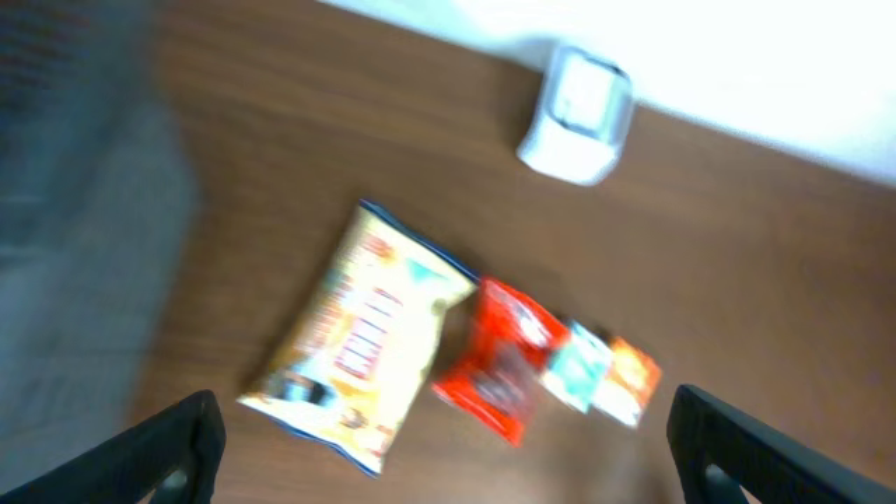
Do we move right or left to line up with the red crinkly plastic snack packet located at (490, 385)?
right
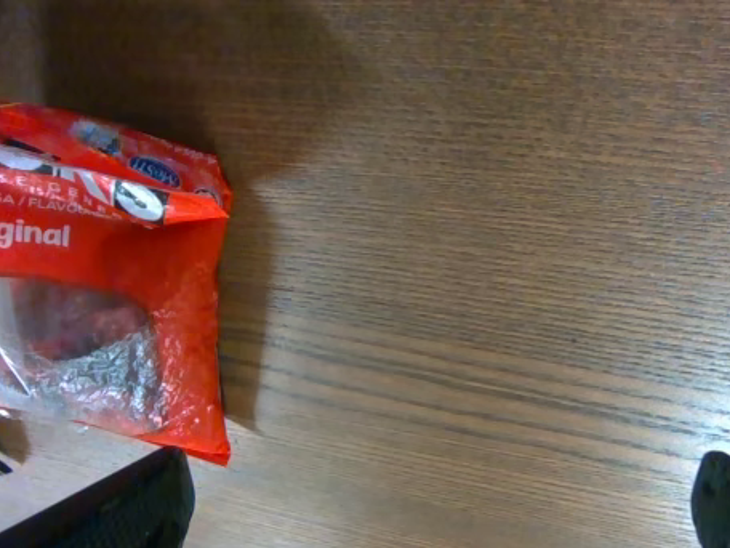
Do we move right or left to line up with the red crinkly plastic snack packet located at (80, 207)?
left
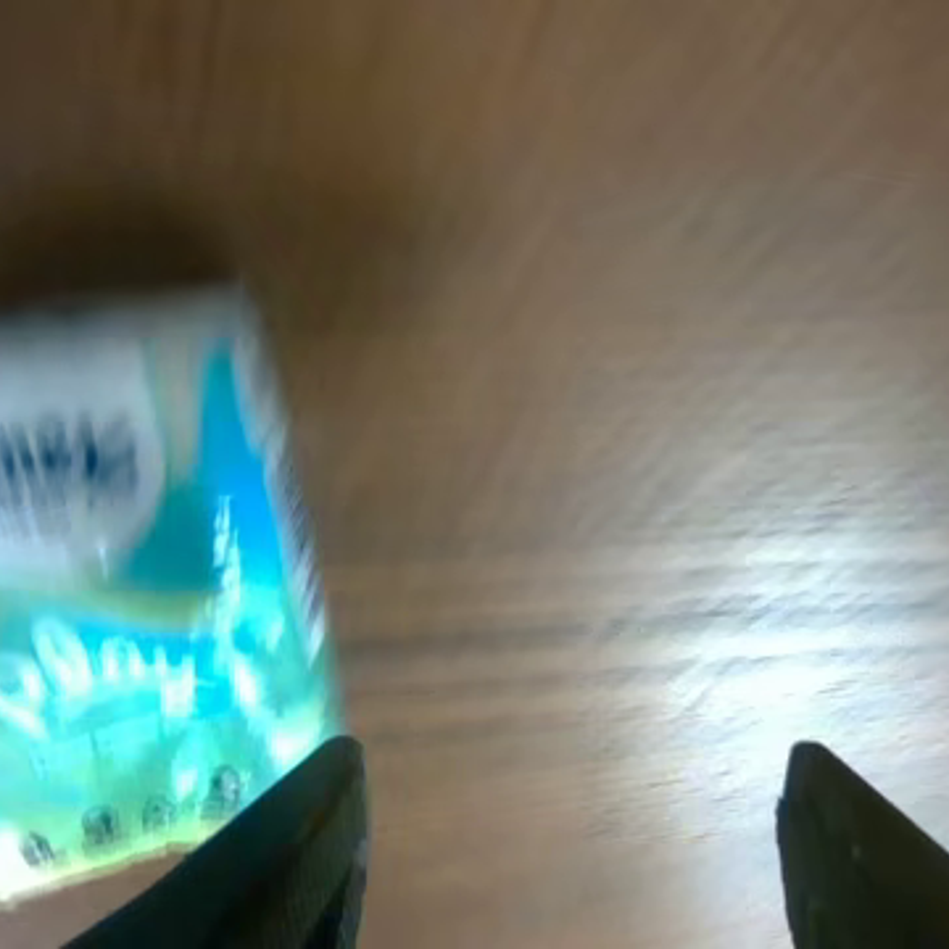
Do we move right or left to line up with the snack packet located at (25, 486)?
left
